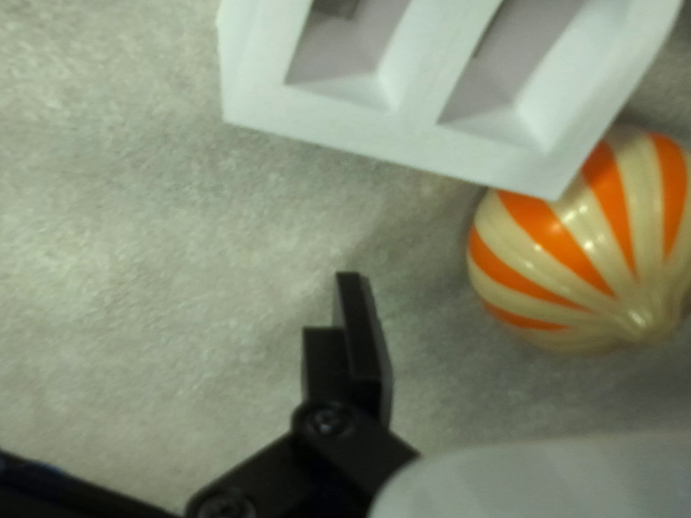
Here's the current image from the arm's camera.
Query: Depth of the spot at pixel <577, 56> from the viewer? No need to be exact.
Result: 121 millimetres.
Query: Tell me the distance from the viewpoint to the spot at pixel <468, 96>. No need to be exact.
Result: 127 millimetres.
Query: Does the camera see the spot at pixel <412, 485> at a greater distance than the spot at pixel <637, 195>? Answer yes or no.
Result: No.
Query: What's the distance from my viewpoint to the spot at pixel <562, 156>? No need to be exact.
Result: 125 millimetres.
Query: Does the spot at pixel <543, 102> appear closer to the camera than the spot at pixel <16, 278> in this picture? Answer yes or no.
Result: Yes.
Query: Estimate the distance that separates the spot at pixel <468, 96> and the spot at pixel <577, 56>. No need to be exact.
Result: 18 millimetres.
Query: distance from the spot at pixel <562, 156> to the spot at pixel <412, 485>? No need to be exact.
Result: 71 millimetres.
